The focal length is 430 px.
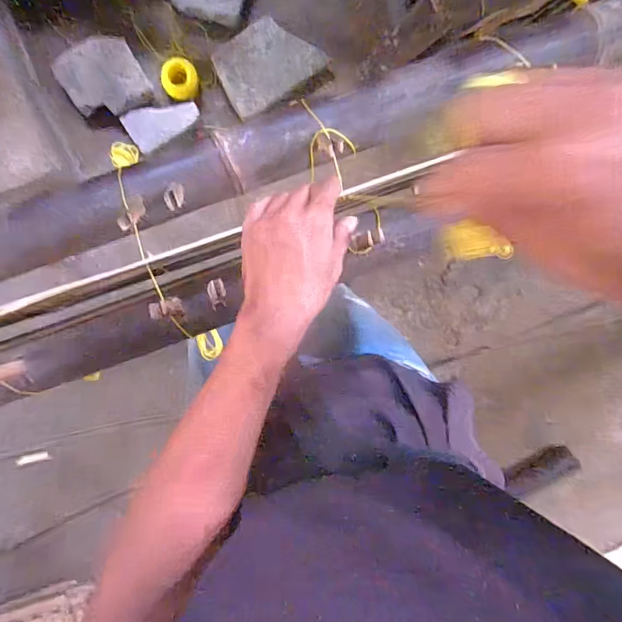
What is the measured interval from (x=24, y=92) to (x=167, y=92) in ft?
1.15

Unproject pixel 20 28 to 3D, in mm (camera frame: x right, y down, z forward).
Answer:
(-691, -671, 885)

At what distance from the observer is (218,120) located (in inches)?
46.54

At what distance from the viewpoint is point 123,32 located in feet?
3.28

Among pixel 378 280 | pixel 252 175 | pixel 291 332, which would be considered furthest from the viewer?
pixel 378 280

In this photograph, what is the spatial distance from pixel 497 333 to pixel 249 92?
3.559 feet

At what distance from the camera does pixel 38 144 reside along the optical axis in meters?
0.94

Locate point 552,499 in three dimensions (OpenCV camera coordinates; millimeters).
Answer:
(823, 640, 1644)

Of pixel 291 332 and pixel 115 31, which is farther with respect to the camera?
pixel 115 31

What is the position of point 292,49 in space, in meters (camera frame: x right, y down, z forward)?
(-0.053, -0.716, 1.101)

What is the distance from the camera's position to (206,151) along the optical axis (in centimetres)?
36.7

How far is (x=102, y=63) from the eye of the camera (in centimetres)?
100.9

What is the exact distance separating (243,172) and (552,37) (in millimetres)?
343

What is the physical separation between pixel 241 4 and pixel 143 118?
15.52 inches

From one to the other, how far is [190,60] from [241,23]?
166 millimetres

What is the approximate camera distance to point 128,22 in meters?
0.99

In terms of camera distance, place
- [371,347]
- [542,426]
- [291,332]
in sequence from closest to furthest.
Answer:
1. [291,332]
2. [371,347]
3. [542,426]

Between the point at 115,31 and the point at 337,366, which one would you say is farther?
the point at 115,31

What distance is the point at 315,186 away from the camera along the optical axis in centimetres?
35.0

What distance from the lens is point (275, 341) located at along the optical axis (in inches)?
12.14

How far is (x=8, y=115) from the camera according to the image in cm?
94.8

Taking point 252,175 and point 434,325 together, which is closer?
point 252,175

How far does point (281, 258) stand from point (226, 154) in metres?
0.13
